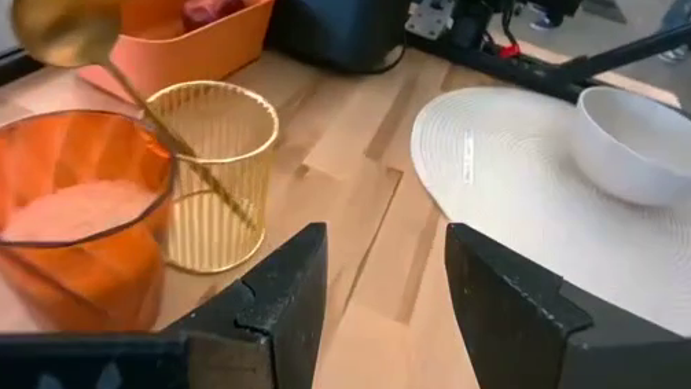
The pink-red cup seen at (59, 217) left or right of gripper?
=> Left.
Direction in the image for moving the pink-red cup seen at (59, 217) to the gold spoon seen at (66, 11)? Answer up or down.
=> Up.
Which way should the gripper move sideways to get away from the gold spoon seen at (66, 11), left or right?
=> Right.
